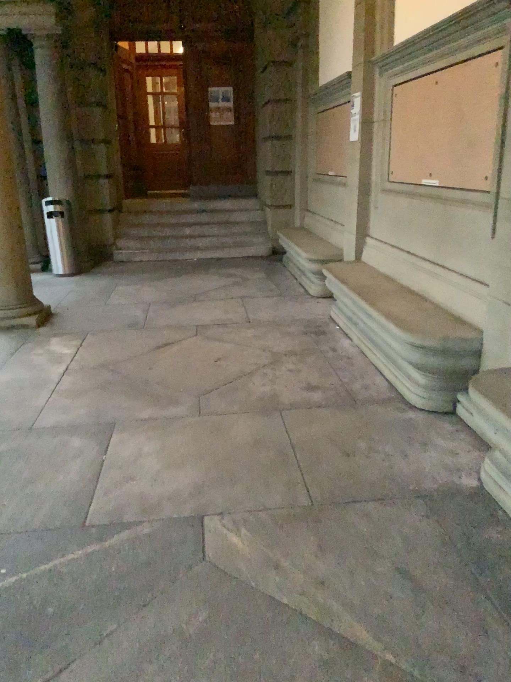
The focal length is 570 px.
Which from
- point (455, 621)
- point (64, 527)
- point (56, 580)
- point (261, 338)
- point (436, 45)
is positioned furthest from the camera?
point (261, 338)

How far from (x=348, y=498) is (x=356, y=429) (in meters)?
0.70

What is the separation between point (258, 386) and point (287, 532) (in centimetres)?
156

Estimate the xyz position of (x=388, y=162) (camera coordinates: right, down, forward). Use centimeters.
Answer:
(115, -146, 485)

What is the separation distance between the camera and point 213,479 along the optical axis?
8.92 ft

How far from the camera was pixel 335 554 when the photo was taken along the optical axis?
219 cm

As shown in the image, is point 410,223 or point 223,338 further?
point 223,338

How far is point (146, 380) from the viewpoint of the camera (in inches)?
155

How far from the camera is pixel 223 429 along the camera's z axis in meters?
3.22

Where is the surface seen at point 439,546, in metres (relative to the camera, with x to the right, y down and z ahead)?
(0.72, 0.83, 2.21)

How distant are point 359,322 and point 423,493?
2.03 m

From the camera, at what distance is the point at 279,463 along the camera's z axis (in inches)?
112

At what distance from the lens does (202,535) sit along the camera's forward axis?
7.60ft

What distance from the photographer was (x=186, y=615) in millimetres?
1909

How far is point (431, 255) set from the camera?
157 inches

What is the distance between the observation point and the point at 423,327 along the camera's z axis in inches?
134

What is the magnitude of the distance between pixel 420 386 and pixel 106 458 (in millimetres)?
1849

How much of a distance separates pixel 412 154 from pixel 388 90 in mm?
821

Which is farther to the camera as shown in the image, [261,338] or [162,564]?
[261,338]

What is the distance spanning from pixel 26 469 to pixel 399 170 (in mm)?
3531

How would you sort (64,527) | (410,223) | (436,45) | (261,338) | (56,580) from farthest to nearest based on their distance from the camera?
(261,338) > (410,223) > (436,45) > (64,527) > (56,580)

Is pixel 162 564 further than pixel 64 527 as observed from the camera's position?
No

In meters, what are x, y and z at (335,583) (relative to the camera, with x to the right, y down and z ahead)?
(0.29, 0.90, 2.04)
